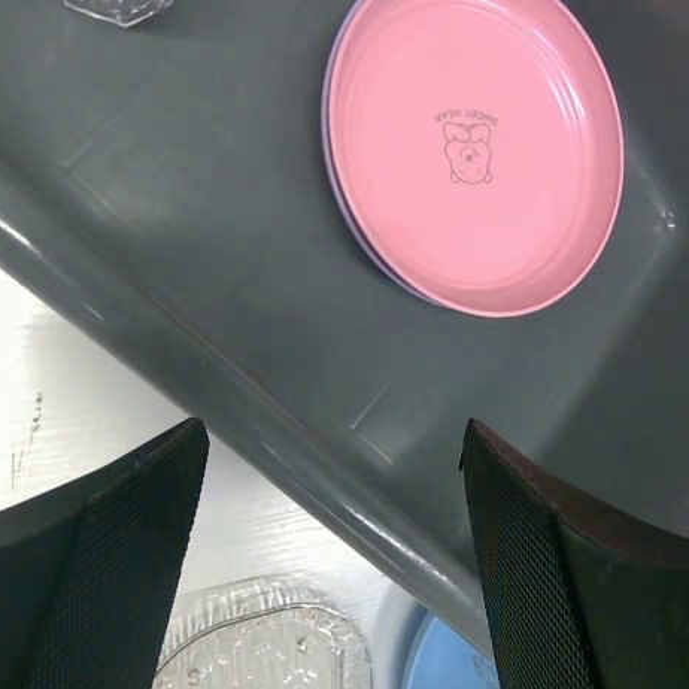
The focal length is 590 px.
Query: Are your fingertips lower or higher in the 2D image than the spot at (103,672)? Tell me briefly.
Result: In the 2D image, the fingertips appear higher than the spot at (103,672).
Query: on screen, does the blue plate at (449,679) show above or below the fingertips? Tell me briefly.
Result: The blue plate at (449,679) appears below the fingertips in the shot.
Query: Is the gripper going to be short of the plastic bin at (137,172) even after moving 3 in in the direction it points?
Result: Yes.
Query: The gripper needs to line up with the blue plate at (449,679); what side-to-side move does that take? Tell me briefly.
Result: 2.8 in to the right.
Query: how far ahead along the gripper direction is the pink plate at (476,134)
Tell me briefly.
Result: Around 9.4 in to go.
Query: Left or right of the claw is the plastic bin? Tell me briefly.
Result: Left, that's it.
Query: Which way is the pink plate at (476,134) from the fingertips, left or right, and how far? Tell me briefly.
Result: For the pink plate at (476,134): 3.0 in to the right.
